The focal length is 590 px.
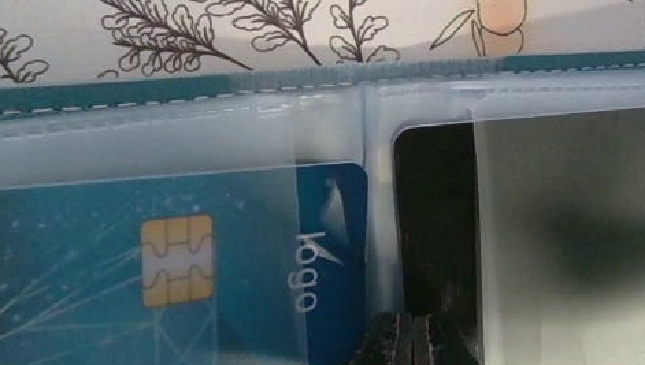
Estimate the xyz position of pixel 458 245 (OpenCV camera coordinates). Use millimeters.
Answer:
(21, 10, 91)

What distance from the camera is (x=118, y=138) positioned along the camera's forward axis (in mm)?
73

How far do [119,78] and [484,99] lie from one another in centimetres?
5.2

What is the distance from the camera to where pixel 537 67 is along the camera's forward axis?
0.313 ft

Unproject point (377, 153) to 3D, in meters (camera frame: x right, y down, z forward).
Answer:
(0.008, -0.004, 0.087)

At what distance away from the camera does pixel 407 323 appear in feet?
0.296

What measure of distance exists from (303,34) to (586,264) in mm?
58

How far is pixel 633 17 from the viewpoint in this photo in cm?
9.8

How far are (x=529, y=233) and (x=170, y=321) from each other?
53 mm

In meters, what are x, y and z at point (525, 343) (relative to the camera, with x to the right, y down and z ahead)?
(0.033, 0.026, 0.095)

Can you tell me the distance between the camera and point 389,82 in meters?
0.087

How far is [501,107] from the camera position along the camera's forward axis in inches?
3.40

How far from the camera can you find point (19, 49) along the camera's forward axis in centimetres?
8.2

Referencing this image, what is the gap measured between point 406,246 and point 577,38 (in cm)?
4.7

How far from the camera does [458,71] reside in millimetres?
94

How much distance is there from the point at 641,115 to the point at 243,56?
0.062 m

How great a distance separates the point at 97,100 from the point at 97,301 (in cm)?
2.7

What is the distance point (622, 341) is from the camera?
0.314 feet
